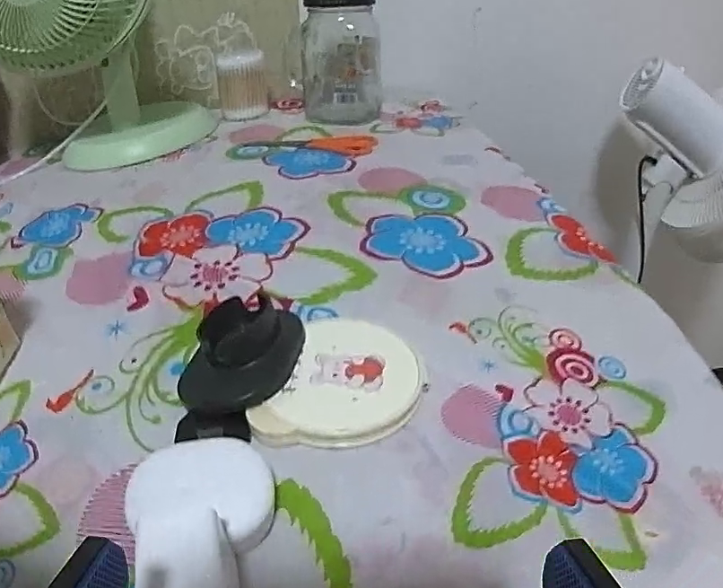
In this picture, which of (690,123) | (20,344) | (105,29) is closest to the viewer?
(20,344)

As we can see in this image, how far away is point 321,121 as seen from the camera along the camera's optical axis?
1.858 ft

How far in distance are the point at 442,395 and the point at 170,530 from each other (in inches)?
5.19

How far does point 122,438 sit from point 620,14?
809mm

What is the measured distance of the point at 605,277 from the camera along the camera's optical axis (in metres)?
0.318

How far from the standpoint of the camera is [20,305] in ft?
0.994

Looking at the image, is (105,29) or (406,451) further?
(105,29)

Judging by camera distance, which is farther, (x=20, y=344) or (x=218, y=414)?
(x=20, y=344)

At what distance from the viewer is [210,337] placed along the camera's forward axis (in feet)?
0.803

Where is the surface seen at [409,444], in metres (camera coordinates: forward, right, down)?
(0.212, 0.019, 0.059)

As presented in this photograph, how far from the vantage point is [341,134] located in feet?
1.766

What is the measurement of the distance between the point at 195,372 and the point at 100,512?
0.077 metres

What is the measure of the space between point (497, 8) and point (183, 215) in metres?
0.516

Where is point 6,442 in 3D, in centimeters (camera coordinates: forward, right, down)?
(21.1, -16.5, 6.2)

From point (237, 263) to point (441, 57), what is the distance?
1.611 ft

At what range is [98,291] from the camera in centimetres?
31.2

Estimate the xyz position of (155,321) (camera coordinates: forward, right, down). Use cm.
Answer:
(28.5, -11.1, 1.3)

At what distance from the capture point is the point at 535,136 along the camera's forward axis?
0.759 m

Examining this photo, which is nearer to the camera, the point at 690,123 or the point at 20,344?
the point at 20,344

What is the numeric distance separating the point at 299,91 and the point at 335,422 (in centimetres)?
55.2

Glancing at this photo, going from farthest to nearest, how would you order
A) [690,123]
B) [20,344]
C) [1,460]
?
[690,123], [20,344], [1,460]

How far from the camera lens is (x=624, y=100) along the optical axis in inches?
25.37

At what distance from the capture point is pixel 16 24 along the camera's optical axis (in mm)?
376
